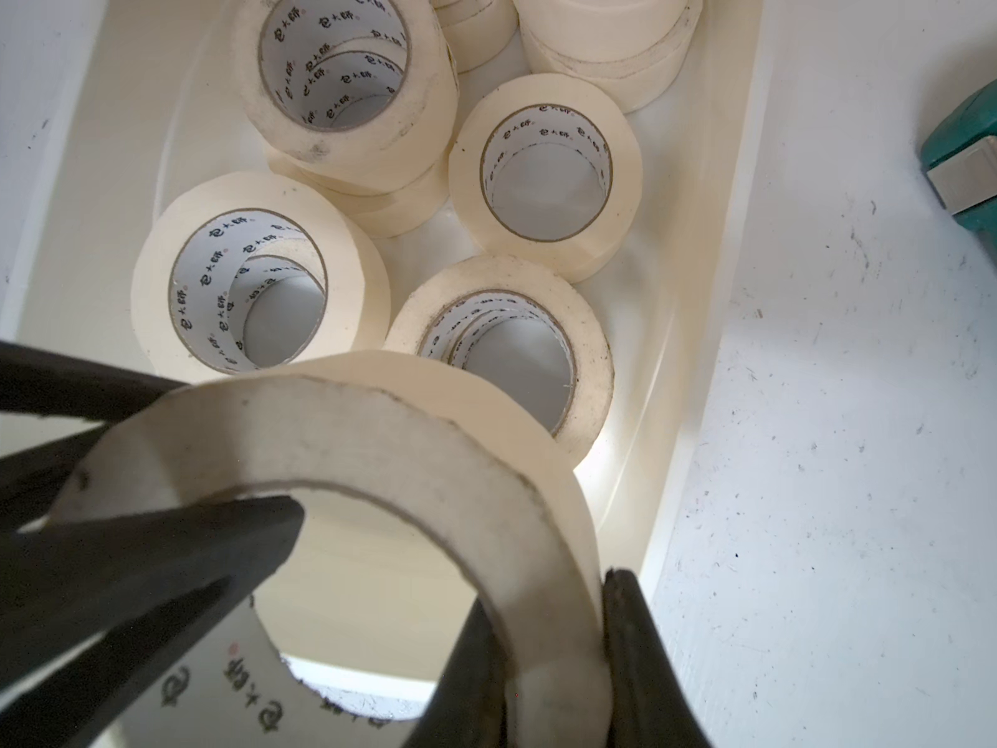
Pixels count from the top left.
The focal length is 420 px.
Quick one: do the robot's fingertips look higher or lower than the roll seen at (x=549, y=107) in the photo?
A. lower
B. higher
A. lower
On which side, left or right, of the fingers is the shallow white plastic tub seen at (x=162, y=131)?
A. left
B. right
A. left
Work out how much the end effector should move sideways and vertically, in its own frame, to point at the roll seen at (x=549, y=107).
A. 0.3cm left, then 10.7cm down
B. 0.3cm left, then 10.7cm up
B. 0.3cm left, then 10.7cm up
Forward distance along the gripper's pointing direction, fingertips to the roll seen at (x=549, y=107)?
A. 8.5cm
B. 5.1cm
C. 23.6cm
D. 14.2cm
C. 23.6cm
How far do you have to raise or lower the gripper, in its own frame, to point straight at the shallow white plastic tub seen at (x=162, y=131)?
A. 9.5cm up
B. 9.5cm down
A. 9.5cm up
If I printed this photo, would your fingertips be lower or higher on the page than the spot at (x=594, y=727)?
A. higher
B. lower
A. higher
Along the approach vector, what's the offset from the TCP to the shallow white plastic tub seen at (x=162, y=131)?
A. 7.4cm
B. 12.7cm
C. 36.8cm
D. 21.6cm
D. 21.6cm
